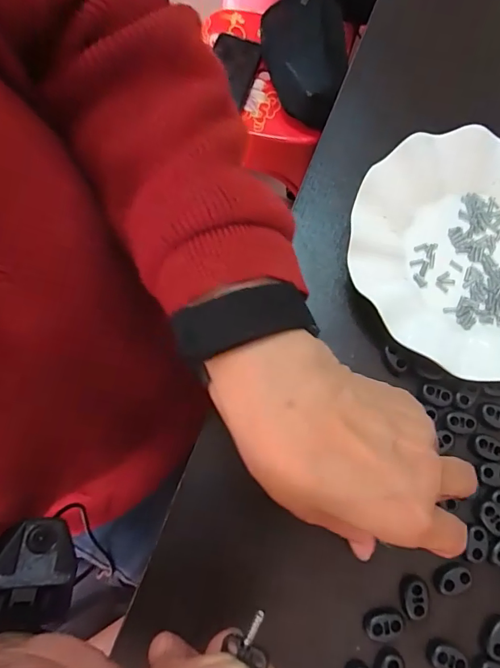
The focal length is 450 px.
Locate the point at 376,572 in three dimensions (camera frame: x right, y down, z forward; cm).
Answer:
(7.6, 14.0, 24.6)

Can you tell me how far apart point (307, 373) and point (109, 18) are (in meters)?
0.17

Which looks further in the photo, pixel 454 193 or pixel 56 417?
pixel 454 193

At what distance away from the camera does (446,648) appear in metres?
0.22

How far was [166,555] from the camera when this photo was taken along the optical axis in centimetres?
25.7

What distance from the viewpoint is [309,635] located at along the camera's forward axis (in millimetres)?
239

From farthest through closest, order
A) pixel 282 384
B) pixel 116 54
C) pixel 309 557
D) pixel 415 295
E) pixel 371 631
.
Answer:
pixel 415 295 → pixel 309 557 → pixel 371 631 → pixel 116 54 → pixel 282 384

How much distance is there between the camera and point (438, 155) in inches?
12.25

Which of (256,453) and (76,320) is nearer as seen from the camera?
(256,453)

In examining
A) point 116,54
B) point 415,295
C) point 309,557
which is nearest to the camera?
point 116,54

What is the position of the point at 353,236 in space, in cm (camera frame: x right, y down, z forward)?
(7.0, -6.3, 28.4)

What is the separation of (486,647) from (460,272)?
229mm

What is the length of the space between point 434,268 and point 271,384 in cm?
18.1

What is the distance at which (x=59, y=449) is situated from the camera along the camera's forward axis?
235 millimetres

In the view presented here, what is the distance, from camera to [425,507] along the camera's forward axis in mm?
171

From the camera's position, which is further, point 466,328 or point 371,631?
point 466,328

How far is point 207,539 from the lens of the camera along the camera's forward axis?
26.1cm

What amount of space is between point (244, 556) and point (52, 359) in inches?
6.00

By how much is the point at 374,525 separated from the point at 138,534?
12.98 inches

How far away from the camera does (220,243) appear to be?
18.8 cm

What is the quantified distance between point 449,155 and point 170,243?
0.23 metres

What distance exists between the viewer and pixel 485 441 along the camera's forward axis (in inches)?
9.98

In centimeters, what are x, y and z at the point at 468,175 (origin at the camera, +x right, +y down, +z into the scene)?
(16.5, -11.7, 31.2)
